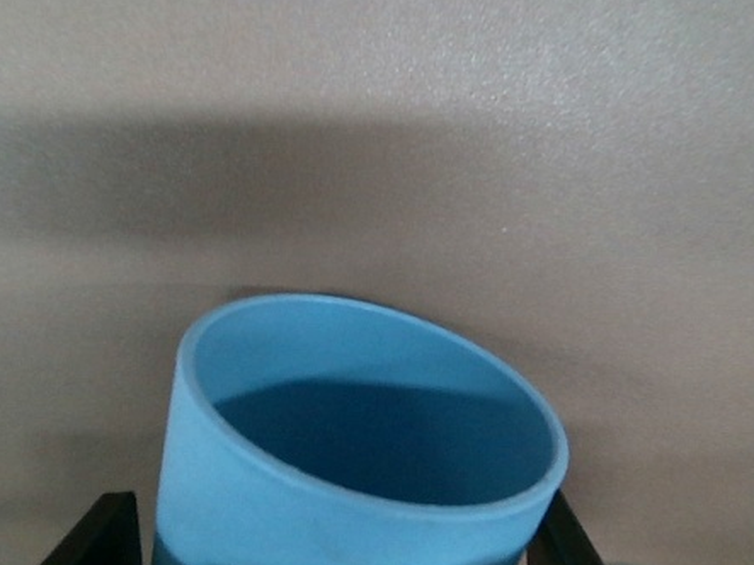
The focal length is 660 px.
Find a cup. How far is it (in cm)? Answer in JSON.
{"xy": [365, 470], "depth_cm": 16.8}
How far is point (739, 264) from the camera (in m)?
0.158
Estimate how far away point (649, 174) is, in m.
0.153
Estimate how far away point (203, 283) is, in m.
0.161
